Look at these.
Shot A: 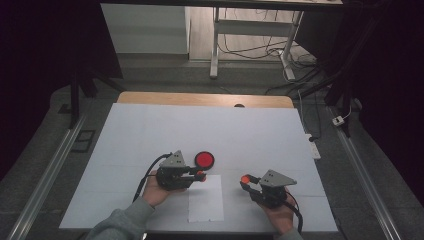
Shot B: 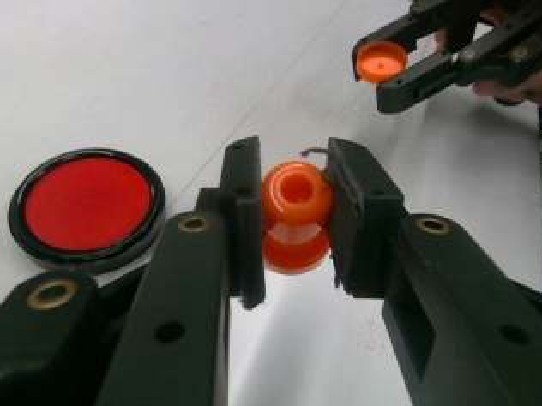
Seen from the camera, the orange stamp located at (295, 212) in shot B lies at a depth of 9.7 centimeters.
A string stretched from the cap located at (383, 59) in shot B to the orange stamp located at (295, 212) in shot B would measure 14.9 centimeters.
